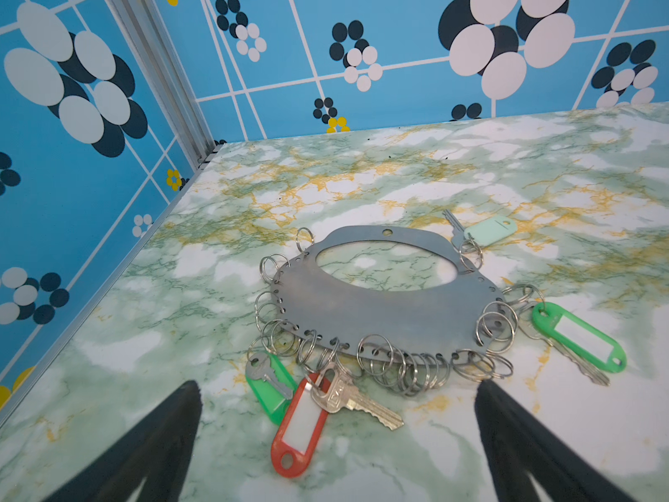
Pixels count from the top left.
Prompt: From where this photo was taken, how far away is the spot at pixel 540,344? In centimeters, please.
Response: about 17.1cm

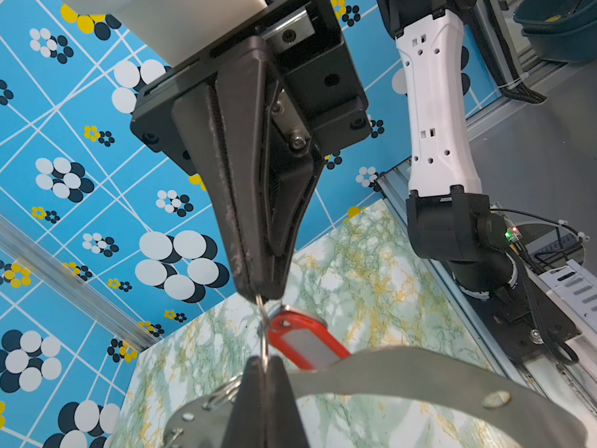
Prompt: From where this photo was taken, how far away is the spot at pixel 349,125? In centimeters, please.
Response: about 15.6cm

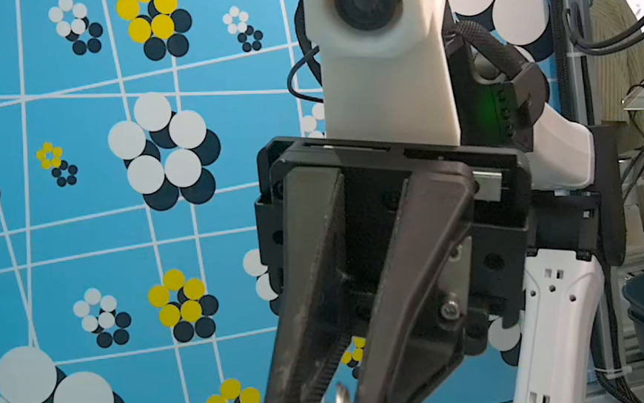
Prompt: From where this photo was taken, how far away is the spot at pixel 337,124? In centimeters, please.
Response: about 18.3cm

